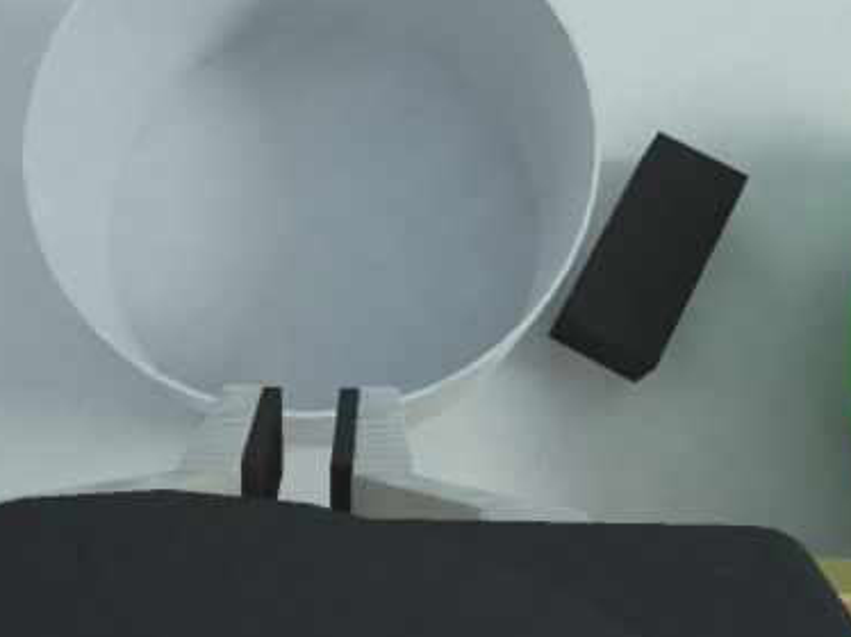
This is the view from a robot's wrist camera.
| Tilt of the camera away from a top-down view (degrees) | 14° |
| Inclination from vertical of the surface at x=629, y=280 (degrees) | 90° |
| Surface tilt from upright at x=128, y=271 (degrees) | 90° |
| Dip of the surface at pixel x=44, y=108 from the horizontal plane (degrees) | 88° |
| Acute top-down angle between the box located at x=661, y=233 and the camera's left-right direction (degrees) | 61° |
